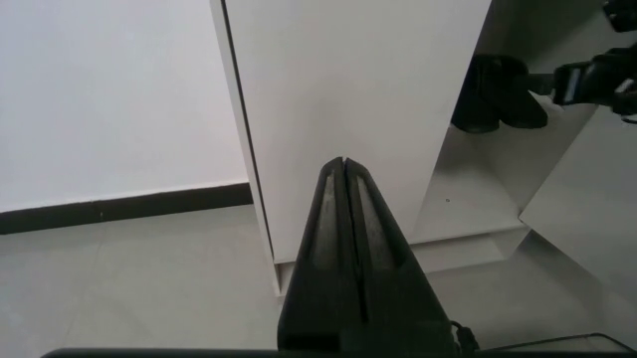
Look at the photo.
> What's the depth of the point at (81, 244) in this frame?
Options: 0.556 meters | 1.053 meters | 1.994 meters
0.556 meters
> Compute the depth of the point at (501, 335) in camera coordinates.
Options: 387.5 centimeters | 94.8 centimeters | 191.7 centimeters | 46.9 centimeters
46.9 centimeters
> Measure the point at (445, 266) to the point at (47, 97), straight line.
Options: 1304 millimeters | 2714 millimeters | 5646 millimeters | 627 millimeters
627 millimeters
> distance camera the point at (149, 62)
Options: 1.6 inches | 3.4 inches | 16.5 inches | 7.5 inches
16.5 inches
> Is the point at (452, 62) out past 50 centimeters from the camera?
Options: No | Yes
No
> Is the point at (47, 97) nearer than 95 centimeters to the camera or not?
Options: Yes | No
Yes
